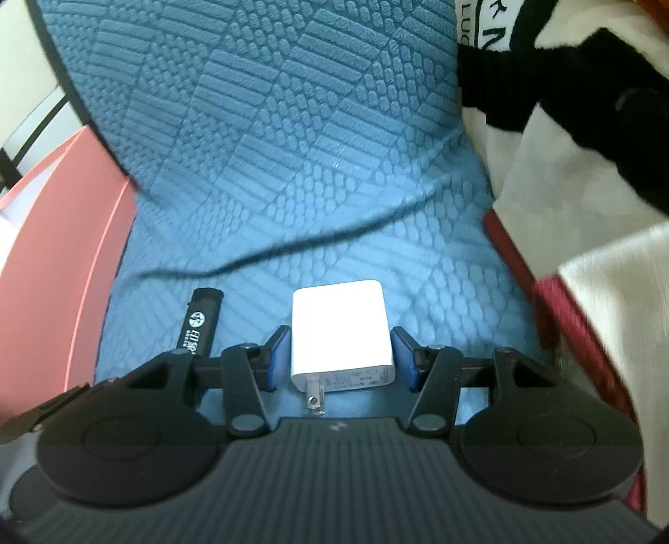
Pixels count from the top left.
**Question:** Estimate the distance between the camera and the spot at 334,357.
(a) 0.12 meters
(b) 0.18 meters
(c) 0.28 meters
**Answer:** (a) 0.12 meters

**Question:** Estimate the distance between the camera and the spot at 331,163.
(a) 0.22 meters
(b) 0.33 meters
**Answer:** (a) 0.22 meters

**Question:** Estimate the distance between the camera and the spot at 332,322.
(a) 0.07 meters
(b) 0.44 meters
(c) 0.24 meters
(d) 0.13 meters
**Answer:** (d) 0.13 meters

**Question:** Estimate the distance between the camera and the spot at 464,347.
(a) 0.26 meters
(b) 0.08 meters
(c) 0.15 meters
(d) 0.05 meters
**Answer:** (c) 0.15 meters

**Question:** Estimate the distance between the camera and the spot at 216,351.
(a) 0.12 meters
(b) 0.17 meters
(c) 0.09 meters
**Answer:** (b) 0.17 meters

